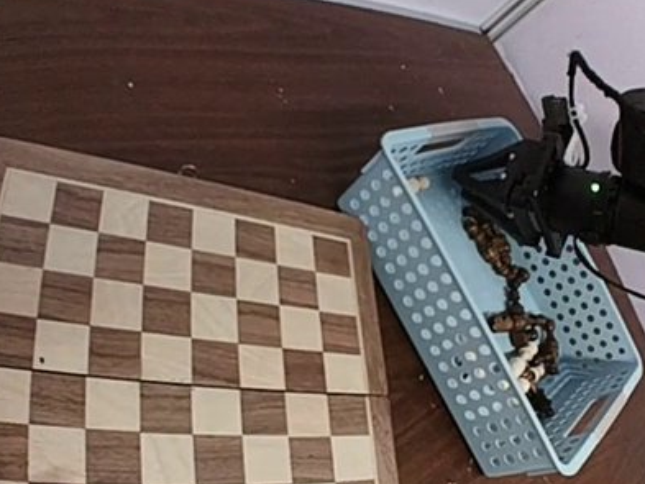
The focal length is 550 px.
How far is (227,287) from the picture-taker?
1.142ft

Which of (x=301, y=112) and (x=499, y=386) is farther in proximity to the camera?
(x=301, y=112)

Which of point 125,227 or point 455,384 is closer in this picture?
point 125,227

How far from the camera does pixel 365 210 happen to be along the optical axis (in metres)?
0.441

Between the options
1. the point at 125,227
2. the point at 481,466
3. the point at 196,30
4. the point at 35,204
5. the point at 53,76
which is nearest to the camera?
the point at 35,204

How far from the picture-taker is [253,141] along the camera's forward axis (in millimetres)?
452

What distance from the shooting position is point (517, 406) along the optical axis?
36.7cm

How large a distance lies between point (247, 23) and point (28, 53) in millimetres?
221

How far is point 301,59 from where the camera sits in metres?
0.535

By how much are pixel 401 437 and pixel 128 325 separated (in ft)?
0.718

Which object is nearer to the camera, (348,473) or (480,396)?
(348,473)

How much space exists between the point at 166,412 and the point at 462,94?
552mm

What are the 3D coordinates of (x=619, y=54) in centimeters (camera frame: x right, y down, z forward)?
(44.2, -29.2, 72.3)

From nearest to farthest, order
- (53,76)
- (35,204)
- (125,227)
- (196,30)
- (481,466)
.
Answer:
(35,204)
(125,227)
(53,76)
(481,466)
(196,30)

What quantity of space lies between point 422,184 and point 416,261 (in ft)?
0.481

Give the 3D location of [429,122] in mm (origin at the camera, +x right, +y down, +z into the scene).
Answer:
(119, -136, 607)

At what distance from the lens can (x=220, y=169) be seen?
1.378 ft

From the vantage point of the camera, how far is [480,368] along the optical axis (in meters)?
0.388

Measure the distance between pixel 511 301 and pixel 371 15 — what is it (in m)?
0.387

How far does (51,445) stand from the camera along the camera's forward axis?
248 mm

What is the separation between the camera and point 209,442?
29.5 cm

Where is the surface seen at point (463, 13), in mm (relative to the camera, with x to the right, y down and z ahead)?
(218, -366, 812)

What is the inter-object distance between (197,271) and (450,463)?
24.8cm
